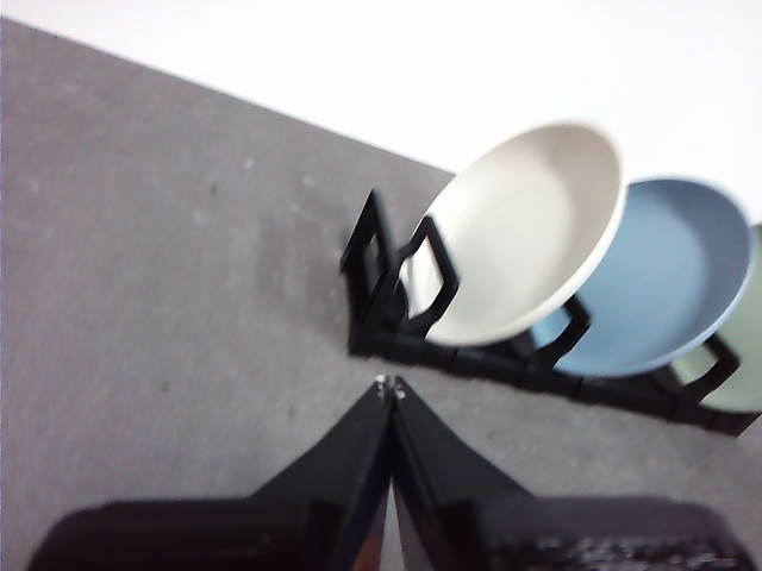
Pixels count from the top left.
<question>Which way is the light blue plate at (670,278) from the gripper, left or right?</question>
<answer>Right.</answer>
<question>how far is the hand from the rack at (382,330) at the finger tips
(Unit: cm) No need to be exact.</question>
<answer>Approximately 27cm.</answer>
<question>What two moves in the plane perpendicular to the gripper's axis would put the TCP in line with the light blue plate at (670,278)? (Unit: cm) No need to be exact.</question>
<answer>Right: 23cm, down: 8cm.</answer>
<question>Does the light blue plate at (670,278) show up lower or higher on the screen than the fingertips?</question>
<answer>Higher.</answer>
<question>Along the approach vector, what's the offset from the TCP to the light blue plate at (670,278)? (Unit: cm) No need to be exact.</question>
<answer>Approximately 31cm.</answer>
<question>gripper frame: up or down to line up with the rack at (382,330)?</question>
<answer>Down.</answer>
